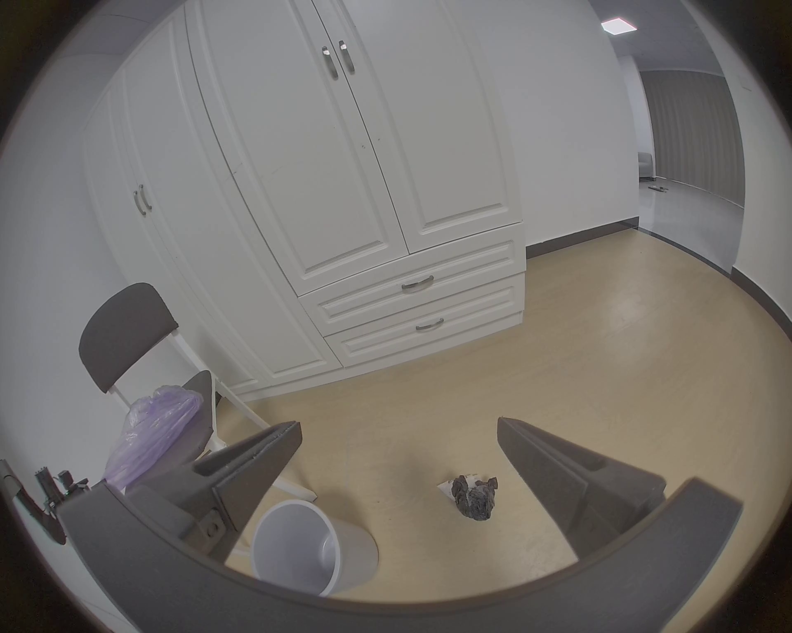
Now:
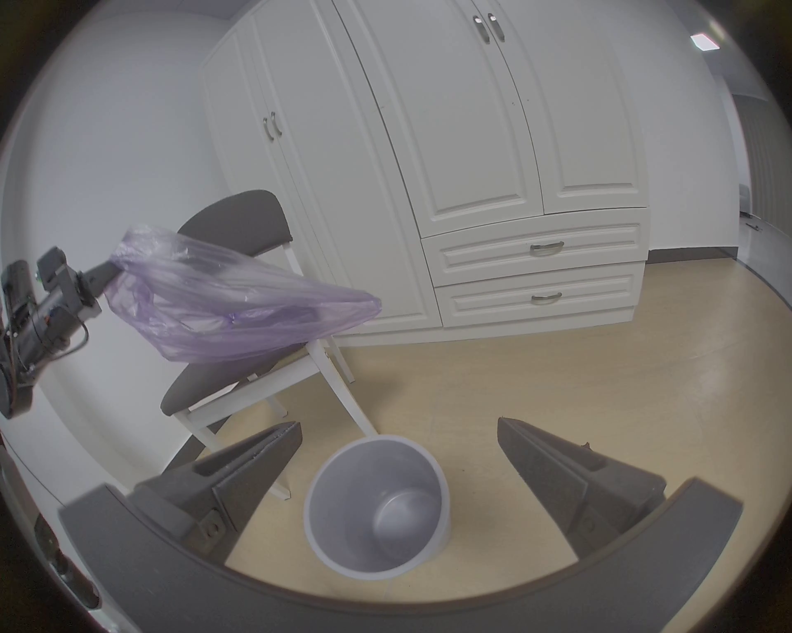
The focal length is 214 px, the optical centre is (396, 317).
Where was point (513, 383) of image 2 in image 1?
[412, 411]
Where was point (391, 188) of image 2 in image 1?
[259, 255]
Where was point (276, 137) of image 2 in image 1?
[147, 211]
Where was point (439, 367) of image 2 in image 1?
[347, 406]
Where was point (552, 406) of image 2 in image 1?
[446, 428]
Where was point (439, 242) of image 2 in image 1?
[315, 298]
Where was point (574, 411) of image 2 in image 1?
[467, 429]
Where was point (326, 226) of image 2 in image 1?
[210, 297]
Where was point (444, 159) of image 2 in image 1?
[301, 218]
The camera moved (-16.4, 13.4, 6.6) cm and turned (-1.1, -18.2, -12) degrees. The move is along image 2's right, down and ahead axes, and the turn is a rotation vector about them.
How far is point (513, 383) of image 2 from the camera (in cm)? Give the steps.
In image 1: (412, 411)
Lens distortion: too large to triangulate
Depth by eye ≈ 61.0 cm
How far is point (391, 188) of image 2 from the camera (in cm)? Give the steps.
In image 1: (259, 255)
Lens distortion: too large to triangulate
Depth by eye ≈ 62.3 cm
